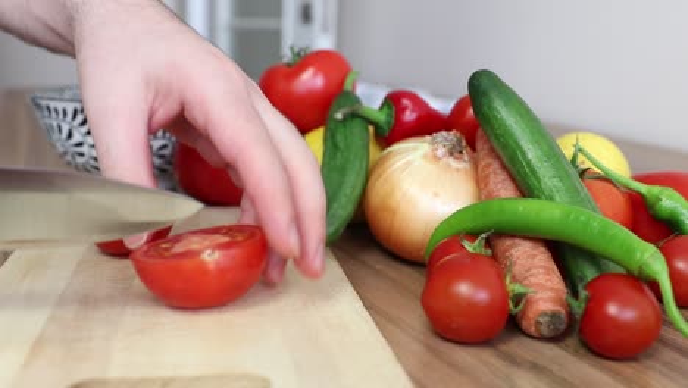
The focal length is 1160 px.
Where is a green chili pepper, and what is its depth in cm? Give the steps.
Location: (344, 160)
Endpoints: (338, 237), (352, 72)
Span in the image = √((352 - 338)² + (237 - 72)²) = 166 px
Physical span ≈ 12.2 cm
Depth = focal length × physical span / span in the image = 1160 × 12.2 / 166 = 85.3 cm
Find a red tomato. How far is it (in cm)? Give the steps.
Location: (203, 265)
Endpoints: (138, 277), (266, 253)
Span in the image = √((266 - 138)² + (277 - 253)²) = 130 px
Physical span ≈ 7.8 cm
Depth = focal length × physical span / span in the image = 1160 × 7.8 / 130 = 69.6 cm
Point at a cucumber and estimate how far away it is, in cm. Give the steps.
Location: (534, 166)
Endpoints: (481, 69), (596, 275)
Span in the image = √((596 - 481)² + (275 - 69)²) = 236 px
Physical span ≈ 15.7 cm
Depth = focal length × physical span / span in the image = 1160 × 15.7 / 236 = 77.2 cm
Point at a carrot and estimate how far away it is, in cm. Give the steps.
Location: (524, 254)
Endpoints: (478, 131), (554, 335)
Span in the image = √((554 - 478)² + (335 - 131)²) = 218 px
Physical span ≈ 13.4 cm
Depth = focal length × physical span / span in the image = 1160 × 13.4 / 218 = 71.3 cm
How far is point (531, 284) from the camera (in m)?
0.698
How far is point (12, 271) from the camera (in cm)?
75.4
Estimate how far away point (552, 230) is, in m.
0.710
